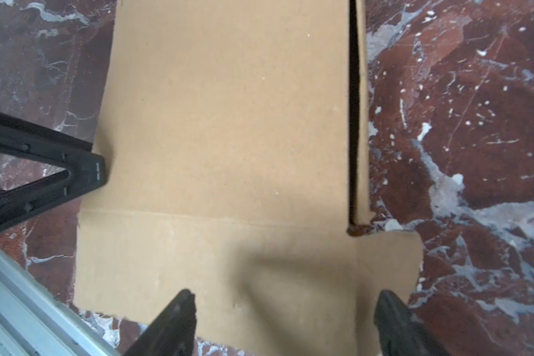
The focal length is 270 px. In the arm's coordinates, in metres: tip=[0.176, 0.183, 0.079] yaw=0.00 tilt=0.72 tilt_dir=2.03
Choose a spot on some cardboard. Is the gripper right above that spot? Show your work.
Cardboard: pixel (219, 211)
Going straight down, the gripper lands at: (287, 294)
Gap right in the picture ~ -0.032 m
Gap up in the picture ~ 0.029 m
Picture right, in the arm's axes = (cos(yaw), sin(yaw)) = (cos(0.00), sin(0.00)) = (1.000, 0.000)
Picture up, in the arm's axes = (-sin(yaw), cos(yaw)) = (0.000, 1.000)
Move = gap right * picture right + gap up * picture up = -0.032 * (1.000, 0.000) + 0.029 * (0.000, 1.000) = (-0.032, 0.029) m
Goal = tip + move = (0.176, 0.183) + (-0.032, 0.029) = (0.144, 0.212) m
Distance to move = sqrt((-0.032)**2 + 0.029**2) = 0.043 m
Lined up (within 0.02 m)? 0.043 >= 0.02, so no
